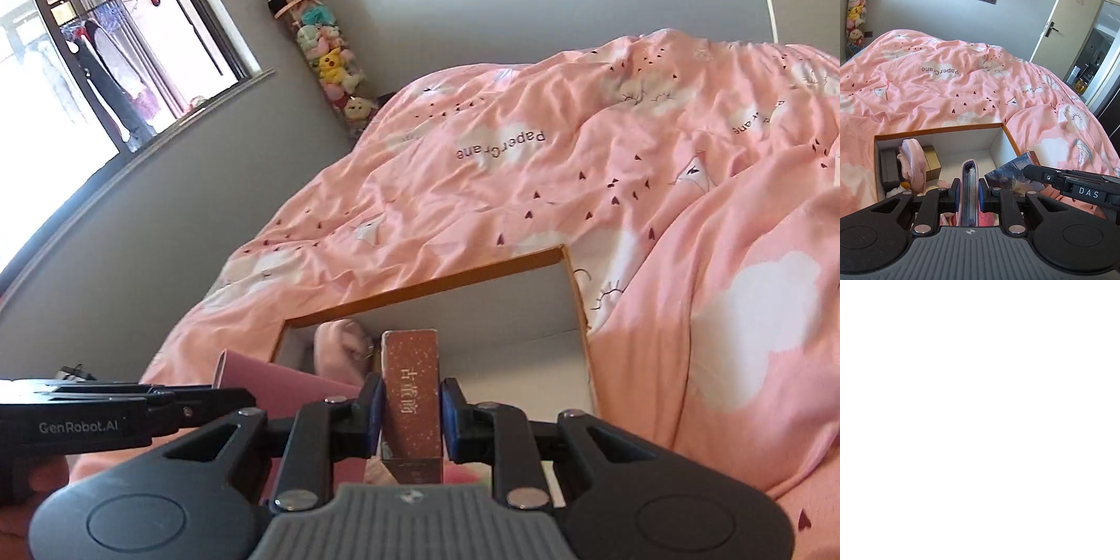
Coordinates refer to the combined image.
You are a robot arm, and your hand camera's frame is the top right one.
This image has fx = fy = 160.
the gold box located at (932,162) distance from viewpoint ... 33.3 cm.
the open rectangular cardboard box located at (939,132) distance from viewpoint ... 33.1 cm.
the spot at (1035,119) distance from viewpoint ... 54.9 cm.
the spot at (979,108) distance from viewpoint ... 53.9 cm.
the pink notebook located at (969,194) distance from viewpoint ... 13.3 cm.
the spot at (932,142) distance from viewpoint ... 34.8 cm.
